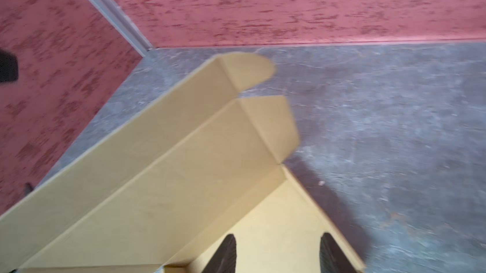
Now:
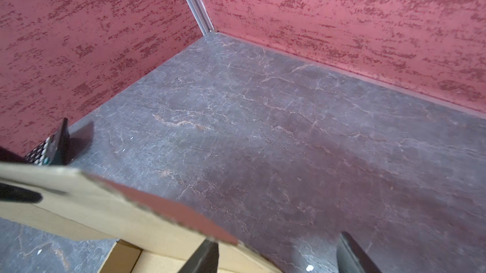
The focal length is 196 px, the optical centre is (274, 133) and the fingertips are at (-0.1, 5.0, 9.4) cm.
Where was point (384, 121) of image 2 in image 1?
[333, 69]
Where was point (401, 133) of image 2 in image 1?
[347, 72]
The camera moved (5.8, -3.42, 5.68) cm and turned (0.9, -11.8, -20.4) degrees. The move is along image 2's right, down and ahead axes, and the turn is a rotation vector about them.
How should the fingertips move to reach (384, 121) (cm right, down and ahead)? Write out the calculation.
In image 1: (333, 69)
Lens distortion: small, but non-square pixels can throw off triangulation
Depth by eye ≈ 29.5 cm
Right of the camera = (x − centre x) × depth / focal length = (384 − 274) × 29.5 / 196 = 16.6 cm
Down from the camera = (y − centre y) × depth / focal length = (121 − 133) × 29.5 / 196 = -1.8 cm
From the fingertips = (right, down, depth) − fingertips = (16.6, -1.8, 29.5) − (-0.1, 5.0, 9.4) = (16.7, -6.8, 20.1) cm
Would the fingertips close on that exact spot? no
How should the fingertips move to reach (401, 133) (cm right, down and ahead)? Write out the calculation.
In image 1: (347, 72)
Lens distortion: small, but non-square pixels can throw off triangulation
Depth by eye ≈ 27.6 cm
Right of the camera = (x − centre x) × depth / focal length = (401 − 274) × 27.6 / 196 = 17.9 cm
Down from the camera = (y − centre y) × depth / focal length = (133 − 133) × 27.6 / 196 = 0.0 cm
From the fingertips = (right, down, depth) − fingertips = (17.9, 0.0, 27.6) − (-0.1, 5.0, 9.4) = (18.0, -5.0, 18.2) cm
Would the fingertips close on that exact spot? no
